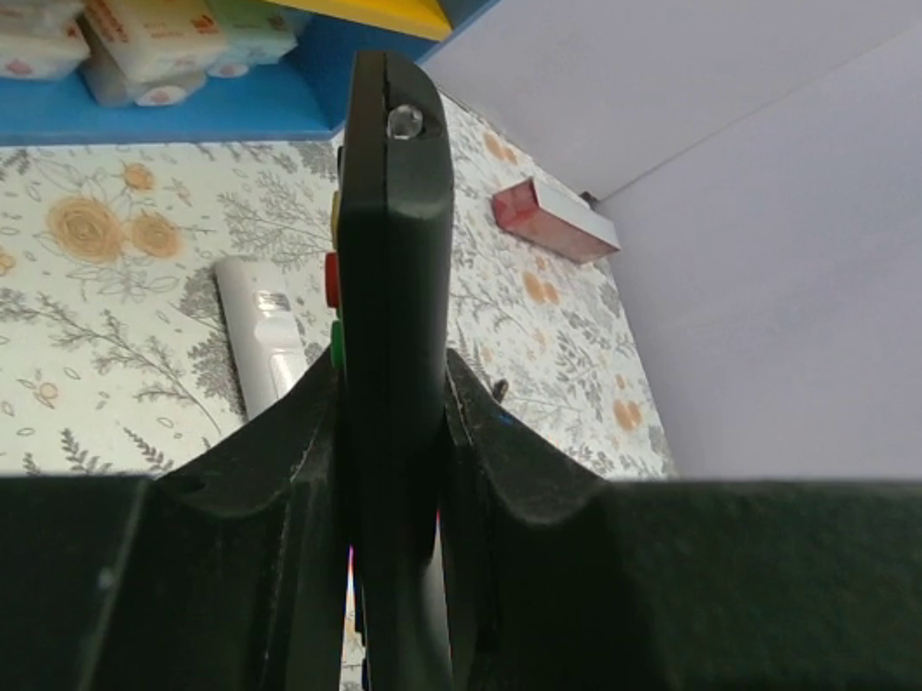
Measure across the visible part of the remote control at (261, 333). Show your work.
Physical span ~ 4.0 cm
Edges: (231, 340), (297, 325)
Span in pixels = sqrt((297 - 231)**2 + (340 - 325)**2) = 68 px
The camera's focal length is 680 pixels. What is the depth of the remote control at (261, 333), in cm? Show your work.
Distance from the camera = focal length * physical span / span in pixels = 680 * 4.0 / 68 = 40.0 cm
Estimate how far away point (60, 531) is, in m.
0.032
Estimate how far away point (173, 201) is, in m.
0.411
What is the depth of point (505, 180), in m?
0.826
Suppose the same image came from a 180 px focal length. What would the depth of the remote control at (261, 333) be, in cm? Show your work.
Distance from the camera = focal length * physical span / span in pixels = 180 * 4.0 / 68 = 10.6 cm
